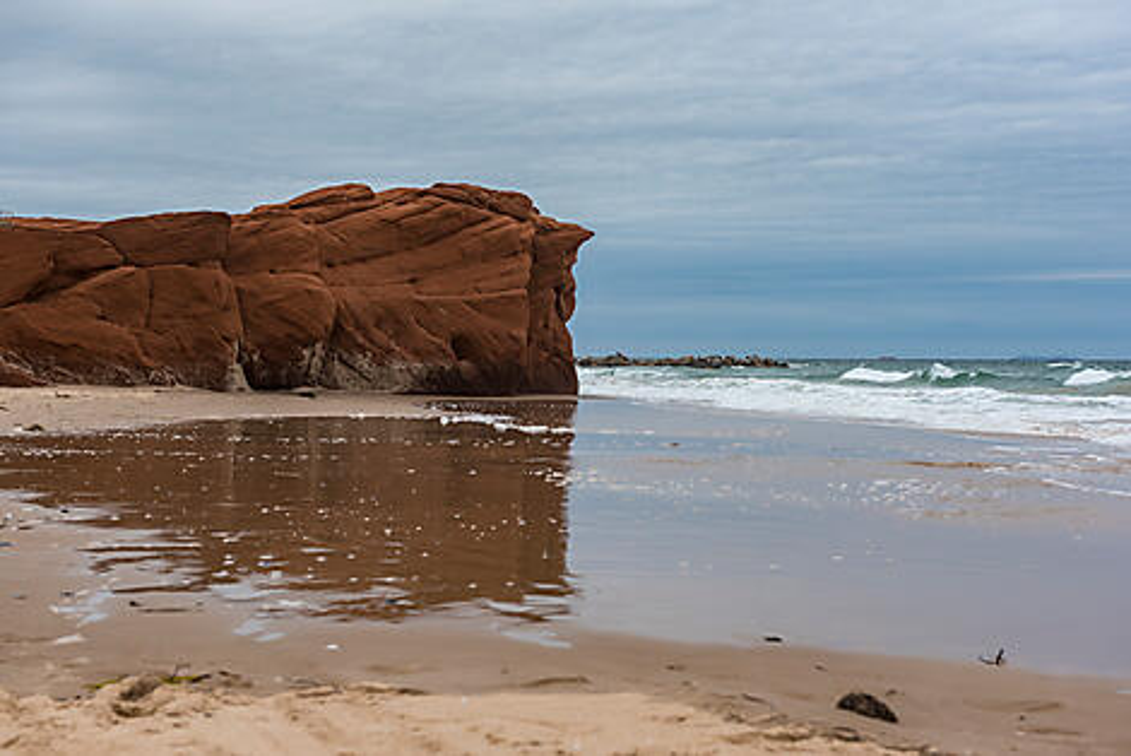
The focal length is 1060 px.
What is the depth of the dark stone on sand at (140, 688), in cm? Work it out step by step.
Edges: (119, 698), (160, 678)
True size: about 17.6 cm
Apparent size = sqrt((160 - 119)^2 + (698 - 678)^2) = 46 px
Distance = focal length * true size / apparent size = 1060 * 17.6 / 46 = 405.6 cm
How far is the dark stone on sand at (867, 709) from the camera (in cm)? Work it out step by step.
Edges: (836, 702), (899, 718)
True size: about 25.4 cm
Apparent size = sqrt((899 - 836)^2 + (718 - 702)^2) = 65 px
Distance = focal length * true size / apparent size = 1060 * 25.4 / 65 = 414.2 cm
